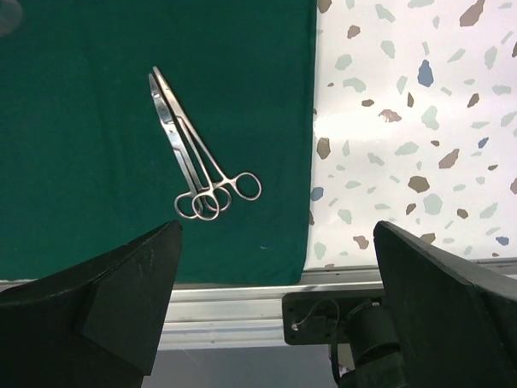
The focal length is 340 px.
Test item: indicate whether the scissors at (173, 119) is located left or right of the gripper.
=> left
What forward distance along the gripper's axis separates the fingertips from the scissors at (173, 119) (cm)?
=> 14.7
